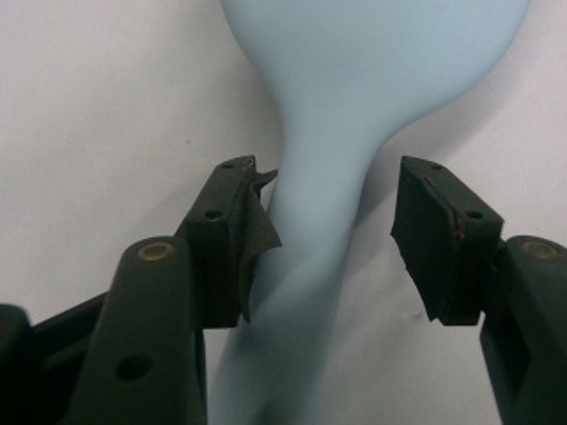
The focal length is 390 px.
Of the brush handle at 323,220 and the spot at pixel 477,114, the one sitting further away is the spot at pixel 477,114.
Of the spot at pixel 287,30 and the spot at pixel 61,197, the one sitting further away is the spot at pixel 61,197.
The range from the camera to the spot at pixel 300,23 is eight centimetres.
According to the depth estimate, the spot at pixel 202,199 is eight centimetres from the camera.
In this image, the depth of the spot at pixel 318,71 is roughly eight centimetres.
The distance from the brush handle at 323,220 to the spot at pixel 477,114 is six centimetres.
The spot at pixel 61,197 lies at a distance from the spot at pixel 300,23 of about nine centimetres.
